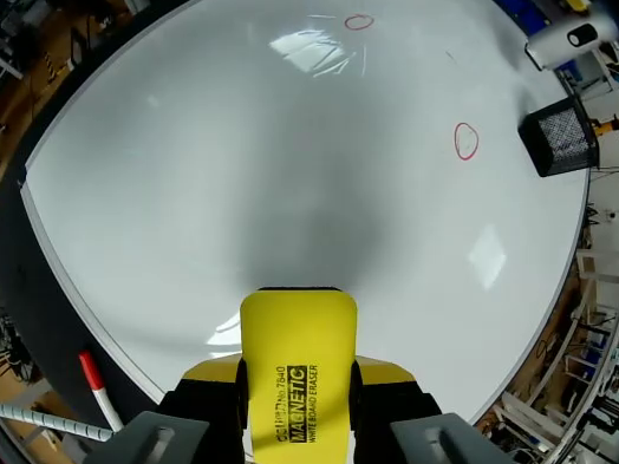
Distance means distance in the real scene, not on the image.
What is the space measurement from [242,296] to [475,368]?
240mm

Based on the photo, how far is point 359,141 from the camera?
17.7 cm

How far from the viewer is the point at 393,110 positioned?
0.182 metres

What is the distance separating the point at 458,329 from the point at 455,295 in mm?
34

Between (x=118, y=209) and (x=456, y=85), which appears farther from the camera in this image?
(x=456, y=85)

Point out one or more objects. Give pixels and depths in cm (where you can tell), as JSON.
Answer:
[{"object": "eraser", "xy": [295, 376], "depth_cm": 8.3}, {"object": "marker", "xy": [92, 378]}, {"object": "mesh cup", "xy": [559, 134]}]

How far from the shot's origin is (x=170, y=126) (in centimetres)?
15.8

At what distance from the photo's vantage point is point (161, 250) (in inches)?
6.05

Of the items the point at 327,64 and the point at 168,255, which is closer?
the point at 168,255

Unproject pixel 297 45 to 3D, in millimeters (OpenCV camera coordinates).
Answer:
(-9, -165, 174)

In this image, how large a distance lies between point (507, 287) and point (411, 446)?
0.782ft

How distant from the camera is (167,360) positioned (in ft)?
0.489

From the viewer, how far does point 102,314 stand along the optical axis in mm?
142

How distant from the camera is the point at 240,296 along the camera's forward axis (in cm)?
16.0

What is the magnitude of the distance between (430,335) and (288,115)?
0.684 ft

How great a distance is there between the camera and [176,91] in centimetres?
15.9

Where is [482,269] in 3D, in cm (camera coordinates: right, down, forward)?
(16.1, 3.1, 18.9)
